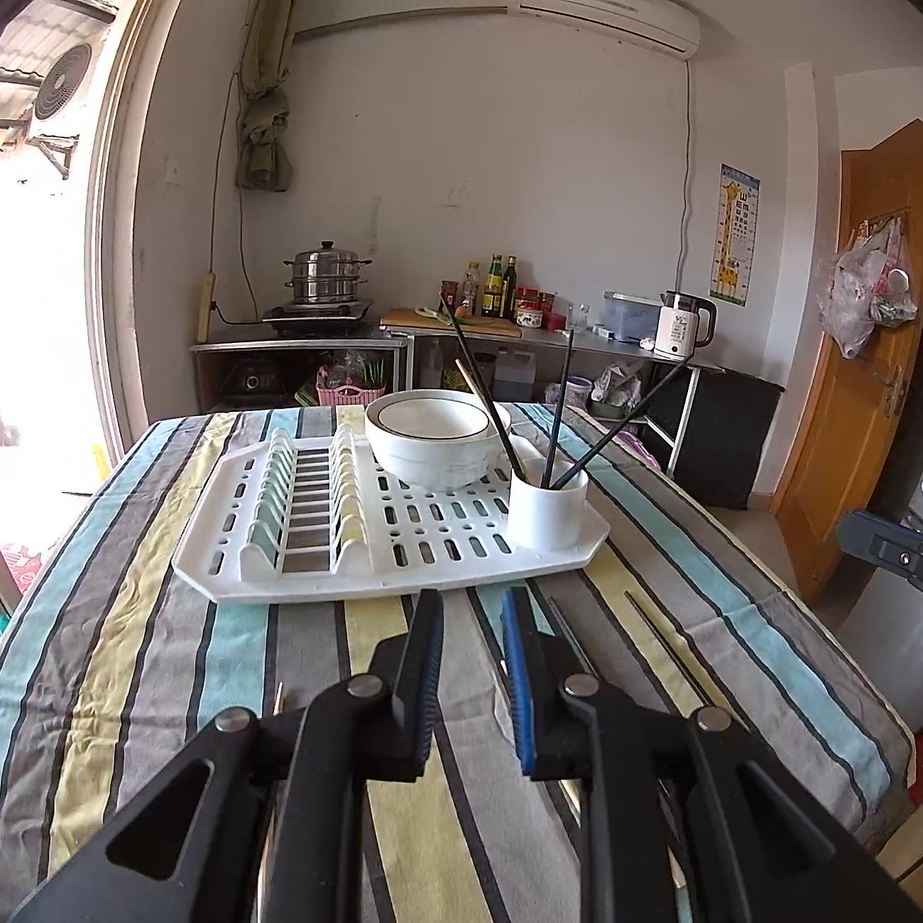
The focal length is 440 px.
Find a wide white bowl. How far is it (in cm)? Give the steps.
Location: (423, 440)
Endpoints: (371, 446), (496, 434)
Apparent span = √((496 − 371)² + (446 − 434)²) = 126 px
Actual span ≈ 12.5 cm
Depth = focal length × actual span ÷ apparent span = 440 × 12.5 ÷ 126 = 43.7 cm
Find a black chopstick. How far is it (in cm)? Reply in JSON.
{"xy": [549, 466], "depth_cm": 39.8}
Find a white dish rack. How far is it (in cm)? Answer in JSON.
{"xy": [292, 520], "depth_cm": 39.2}
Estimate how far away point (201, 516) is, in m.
0.369
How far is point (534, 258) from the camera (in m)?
1.573
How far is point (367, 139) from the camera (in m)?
1.285
